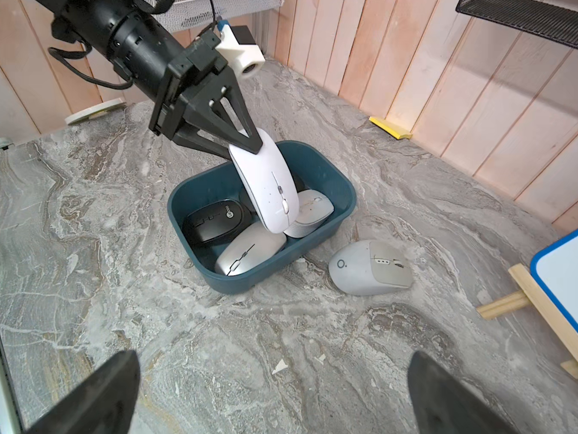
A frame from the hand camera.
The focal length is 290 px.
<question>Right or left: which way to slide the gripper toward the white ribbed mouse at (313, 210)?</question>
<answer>right</answer>
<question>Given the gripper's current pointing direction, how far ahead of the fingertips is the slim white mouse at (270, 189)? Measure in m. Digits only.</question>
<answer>0.214</answer>
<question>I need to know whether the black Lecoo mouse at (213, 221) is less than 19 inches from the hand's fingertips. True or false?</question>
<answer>True.</answer>
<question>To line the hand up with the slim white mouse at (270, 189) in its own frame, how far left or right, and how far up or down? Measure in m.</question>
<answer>left: 0.006, down: 0.037</answer>
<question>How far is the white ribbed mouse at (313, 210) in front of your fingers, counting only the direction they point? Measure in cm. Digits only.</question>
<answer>31.7</answer>
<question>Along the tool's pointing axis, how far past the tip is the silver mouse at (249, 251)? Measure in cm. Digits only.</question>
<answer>25.4</answer>
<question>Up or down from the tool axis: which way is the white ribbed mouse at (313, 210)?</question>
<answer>down</answer>
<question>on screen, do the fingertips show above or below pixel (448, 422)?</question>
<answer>Above.</answer>
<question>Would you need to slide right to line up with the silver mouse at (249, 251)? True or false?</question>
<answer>False.</answer>
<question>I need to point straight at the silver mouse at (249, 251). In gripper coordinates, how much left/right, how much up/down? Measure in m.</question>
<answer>left: 0.036, down: 0.139</answer>
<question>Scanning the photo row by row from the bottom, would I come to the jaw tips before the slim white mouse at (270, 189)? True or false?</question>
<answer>True.</answer>
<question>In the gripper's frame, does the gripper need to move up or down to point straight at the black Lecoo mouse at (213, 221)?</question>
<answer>down</answer>
